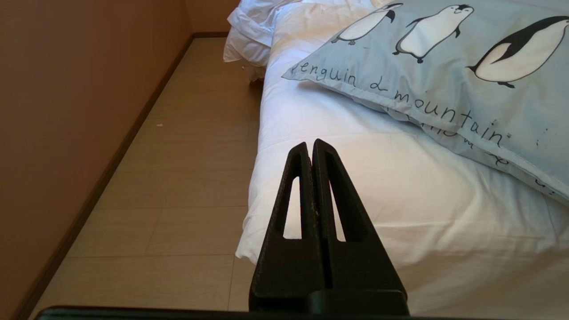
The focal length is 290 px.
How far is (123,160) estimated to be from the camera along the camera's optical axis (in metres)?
1.344

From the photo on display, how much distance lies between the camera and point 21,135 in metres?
0.849

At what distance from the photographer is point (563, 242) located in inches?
13.64

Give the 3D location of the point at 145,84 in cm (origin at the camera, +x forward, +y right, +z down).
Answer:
(161.6, -79.4, -44.6)

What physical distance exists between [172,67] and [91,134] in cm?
101.2

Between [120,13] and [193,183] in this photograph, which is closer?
[193,183]

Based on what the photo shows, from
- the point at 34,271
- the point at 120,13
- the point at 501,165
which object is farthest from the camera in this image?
the point at 120,13

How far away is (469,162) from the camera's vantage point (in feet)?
1.305

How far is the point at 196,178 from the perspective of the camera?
4.103 feet

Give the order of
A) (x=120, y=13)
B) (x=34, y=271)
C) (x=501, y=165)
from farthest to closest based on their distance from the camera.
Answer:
(x=120, y=13), (x=34, y=271), (x=501, y=165)

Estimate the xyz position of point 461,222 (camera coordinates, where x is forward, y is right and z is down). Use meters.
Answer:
(0.364, 0.224, 0.075)

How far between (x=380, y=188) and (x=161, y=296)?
0.822m

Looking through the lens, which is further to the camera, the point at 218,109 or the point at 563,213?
the point at 218,109

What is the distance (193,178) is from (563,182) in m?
1.180

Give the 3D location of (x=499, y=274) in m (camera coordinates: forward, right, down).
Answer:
(0.380, 0.286, 0.149)

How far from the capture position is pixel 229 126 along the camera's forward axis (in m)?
1.504

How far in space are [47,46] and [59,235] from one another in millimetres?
641

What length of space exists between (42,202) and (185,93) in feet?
3.386

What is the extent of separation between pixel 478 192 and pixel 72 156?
1.242 meters

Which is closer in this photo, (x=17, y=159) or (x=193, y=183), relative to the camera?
(x=17, y=159)

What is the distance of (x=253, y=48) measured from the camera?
47.53 inches

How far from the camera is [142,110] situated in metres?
1.564

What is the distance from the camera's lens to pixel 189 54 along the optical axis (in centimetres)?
217.7
